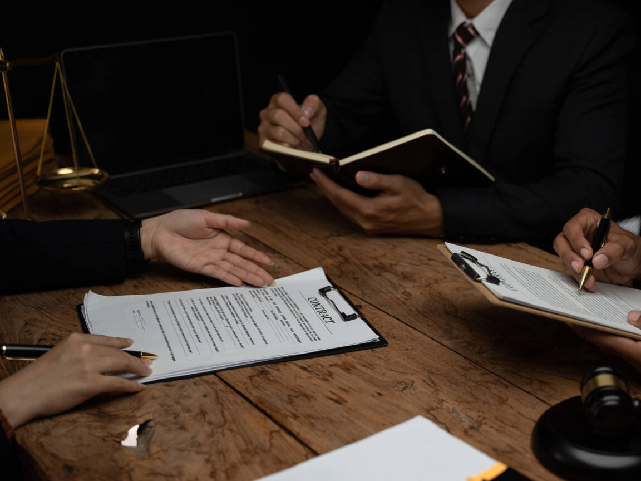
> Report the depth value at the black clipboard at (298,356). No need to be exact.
~1.1 m.
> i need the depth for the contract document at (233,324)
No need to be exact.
~1.1 m.
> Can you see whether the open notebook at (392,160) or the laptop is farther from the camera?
The laptop.
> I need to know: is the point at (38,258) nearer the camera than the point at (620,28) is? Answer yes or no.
Yes.
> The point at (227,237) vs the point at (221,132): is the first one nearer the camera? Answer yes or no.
Yes.
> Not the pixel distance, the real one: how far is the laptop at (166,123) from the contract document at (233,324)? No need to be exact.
~0.6 m.
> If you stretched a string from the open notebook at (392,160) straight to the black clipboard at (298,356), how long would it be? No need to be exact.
~0.3 m.
